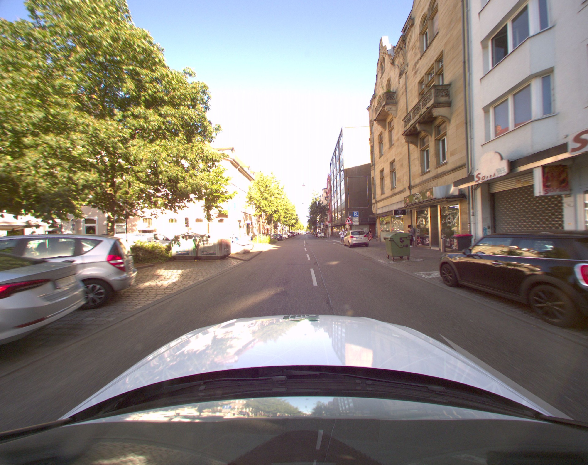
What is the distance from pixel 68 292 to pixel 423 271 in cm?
913

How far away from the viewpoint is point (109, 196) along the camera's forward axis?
10356mm

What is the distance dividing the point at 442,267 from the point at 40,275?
814 cm

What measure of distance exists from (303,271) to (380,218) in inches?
722

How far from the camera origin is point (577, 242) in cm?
351

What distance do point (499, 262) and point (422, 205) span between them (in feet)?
36.9

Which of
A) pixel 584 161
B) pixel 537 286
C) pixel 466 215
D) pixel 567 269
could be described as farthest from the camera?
pixel 466 215

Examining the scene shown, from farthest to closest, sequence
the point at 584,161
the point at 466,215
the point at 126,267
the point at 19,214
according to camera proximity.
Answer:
the point at 466,215 > the point at 19,214 > the point at 584,161 > the point at 126,267

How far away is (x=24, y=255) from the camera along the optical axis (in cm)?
325

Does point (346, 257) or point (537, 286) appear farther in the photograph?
point (346, 257)

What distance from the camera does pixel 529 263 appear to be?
3730mm

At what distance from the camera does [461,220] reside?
457 inches

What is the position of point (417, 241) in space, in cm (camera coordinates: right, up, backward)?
(888, -79, -1637)

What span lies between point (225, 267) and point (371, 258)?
25.8ft

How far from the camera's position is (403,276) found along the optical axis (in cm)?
725

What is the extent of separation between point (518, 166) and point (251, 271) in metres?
10.1

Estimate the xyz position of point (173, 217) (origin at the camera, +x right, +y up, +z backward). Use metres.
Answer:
(-16.81, 1.81, -29.69)

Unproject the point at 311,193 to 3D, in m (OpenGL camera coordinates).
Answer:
(3.44, 9.67, -57.67)

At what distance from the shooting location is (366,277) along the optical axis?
724cm

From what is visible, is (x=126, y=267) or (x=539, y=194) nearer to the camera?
(x=126, y=267)

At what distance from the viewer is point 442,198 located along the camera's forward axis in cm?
1161

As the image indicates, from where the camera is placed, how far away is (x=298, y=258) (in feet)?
41.9

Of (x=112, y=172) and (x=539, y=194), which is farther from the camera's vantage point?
(x=112, y=172)
